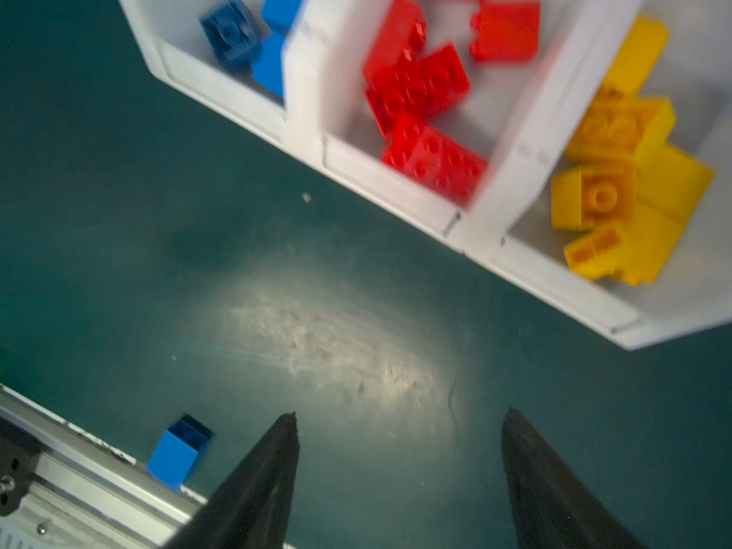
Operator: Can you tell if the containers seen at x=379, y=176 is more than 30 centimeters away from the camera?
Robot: Nope.
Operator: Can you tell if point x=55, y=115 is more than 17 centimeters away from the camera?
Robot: Yep.
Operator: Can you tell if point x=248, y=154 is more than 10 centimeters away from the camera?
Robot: Yep.
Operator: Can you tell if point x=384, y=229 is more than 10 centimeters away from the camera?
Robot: Yep.
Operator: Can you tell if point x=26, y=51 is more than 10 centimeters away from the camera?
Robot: Yep.
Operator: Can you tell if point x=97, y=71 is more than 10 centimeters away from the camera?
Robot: Yep.
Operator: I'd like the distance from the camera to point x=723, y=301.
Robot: 13.5 centimeters.
